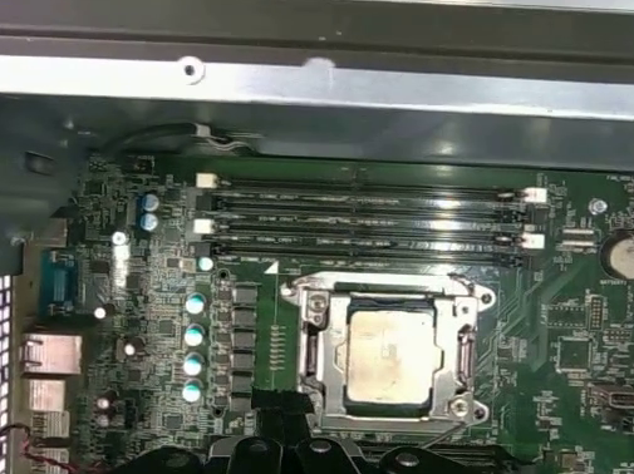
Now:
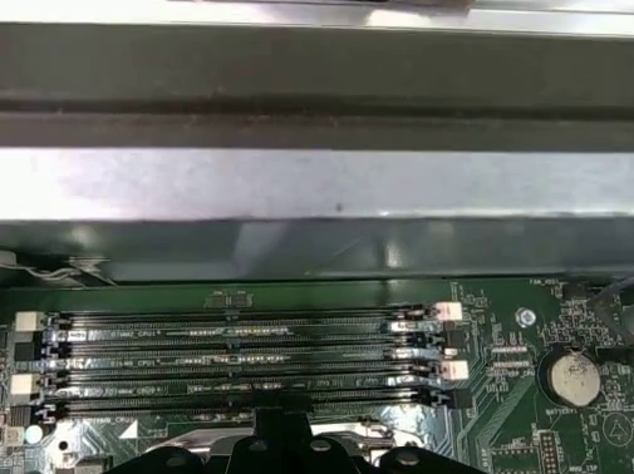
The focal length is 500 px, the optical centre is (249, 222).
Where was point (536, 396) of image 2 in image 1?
[594, 269]
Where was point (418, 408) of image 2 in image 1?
[497, 268]
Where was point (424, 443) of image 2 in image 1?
[497, 297]
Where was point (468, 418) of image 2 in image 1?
[535, 280]
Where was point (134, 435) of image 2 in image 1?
[276, 272]
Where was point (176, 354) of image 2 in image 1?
[309, 214]
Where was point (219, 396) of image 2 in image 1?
[341, 248]
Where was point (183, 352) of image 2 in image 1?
[315, 213]
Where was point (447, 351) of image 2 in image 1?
[526, 227]
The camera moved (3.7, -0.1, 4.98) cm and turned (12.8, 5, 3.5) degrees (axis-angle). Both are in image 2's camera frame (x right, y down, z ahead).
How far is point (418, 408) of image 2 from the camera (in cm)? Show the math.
Match in image 1: (497, 268)
Lens distortion: small
Without the rotation = (497, 268) rotated by (-12.8, -5, -3.5) degrees = (460, 366)
Shift in x = 460 − 418 = 42 px
Pixels from centre = 460 − 249 = 211 px
Depth = (focal length × move right − pixels from centre × move ahead) / shift = (500 × 3.7 − 211 × 4.98) / 42 = (1850 − 1050.78) / 42 = 799.22 / 42 = 19.0 cm
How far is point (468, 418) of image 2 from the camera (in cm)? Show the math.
Match in image 1: (535, 280)
Lens distortion: small
Without the rotation = (535, 280) rotated by (-12.8, -5, -3.5) degrees = (498, 376)
Shift in y = 376 − 418 = -42 px
Pixels from centre = 376 − 222 = 154 px
Depth = (focal length × move down − pixels from centre × move ahead) / shift = (500 × (-0.1) − 154 × 4.98) / (-42) = (-50 − 766.92) / (-42) = -816.92 / (-42) = 19.5 cm
